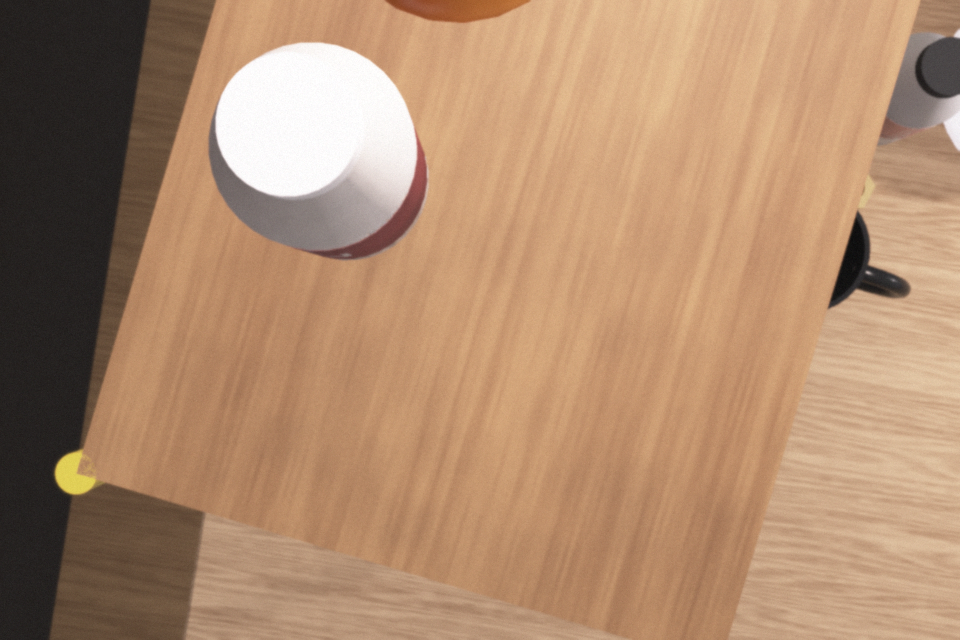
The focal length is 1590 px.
### How far does the spot at pixel x=565, y=203 sit from the bottle at x=319, y=152? In centimeters, please. Reply in plain English.
Taking depth into account, the bottle at x=319, y=152 and the spot at pixel x=565, y=203 are 16.0cm apart.

### How far does the spot at pixel x=78, y=231 sit from the spot at pixel x=851, y=162? In centimeters, please. Reply in plain English.
Taking depth into account, the spot at pixel x=851, y=162 and the spot at pixel x=78, y=231 are 136.1cm apart.

### How far does the spot at pixel x=870, y=280 sit from the spot at pixel x=940, y=29? In centimeters, please. Reply in plain English.
Taking depth into account, the spot at pixel x=940, y=29 and the spot at pixel x=870, y=280 are 18.9cm apart.

### How far does the spot at pixel x=933, y=107 sit from the spot at pixel x=170, y=68? In centimeters, please. Reply in plain English.
Taking depth into account, the spot at pixel x=170, y=68 and the spot at pixel x=933, y=107 are 122.2cm apart.

### What's the camera's distance to the bottle at x=319, y=152? In centimeters, please. Reply in plain English.
The bottle at x=319, y=152 sits 33.4cm from the camera.

### between the spot at pixel x=78, y=231 and the spot at pixel x=933, y=107 which is further from camera
Reply in plain English.
Between the spot at pixel x=78, y=231 and the spot at pixel x=933, y=107, the more distant from the lens is the spot at pixel x=78, y=231.

### Which lies at the greater depth: the spot at pixel x=940, y=29 or the spot at pixel x=851, y=162? Reply in plain English.
Of the two, the spot at pixel x=940, y=29 and the spot at pixel x=851, y=162, the farther is the spot at pixel x=940, y=29.

